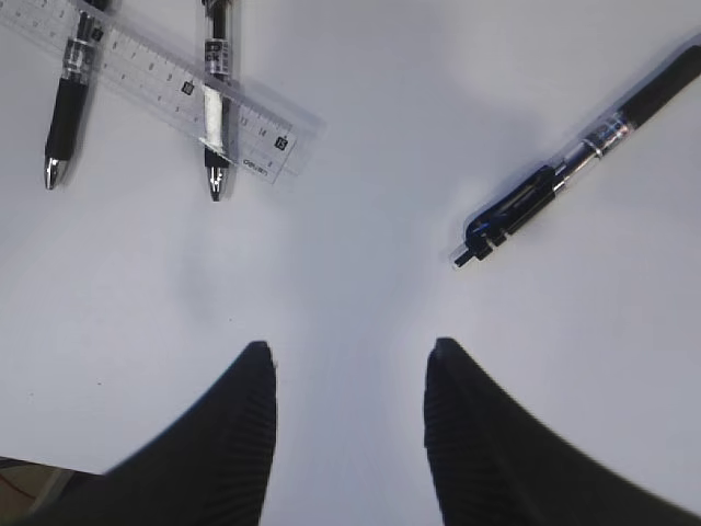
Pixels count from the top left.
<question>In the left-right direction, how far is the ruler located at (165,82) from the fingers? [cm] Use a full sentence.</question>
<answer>To line the gripper up with the ruler located at (165,82), it needs to move 8.0cm to the left.</answer>
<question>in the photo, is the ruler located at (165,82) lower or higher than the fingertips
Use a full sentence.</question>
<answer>In the photo, the ruler located at (165,82) appears higher than the fingertips.</answer>
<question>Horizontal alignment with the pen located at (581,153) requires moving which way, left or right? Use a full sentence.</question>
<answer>Horizontally, the pen located at (581,153) is offset from the gripper to the right.</answer>
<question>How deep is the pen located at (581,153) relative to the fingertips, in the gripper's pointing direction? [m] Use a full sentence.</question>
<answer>The pen located at (581,153) lies ahead of the gripper tips, along the gripper axis, by 0.123m.</answer>
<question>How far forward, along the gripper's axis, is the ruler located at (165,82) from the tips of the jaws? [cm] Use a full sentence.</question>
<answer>The along-axis distance from the fingertips to the ruler located at (165,82) works out to 15.7cm.</answer>
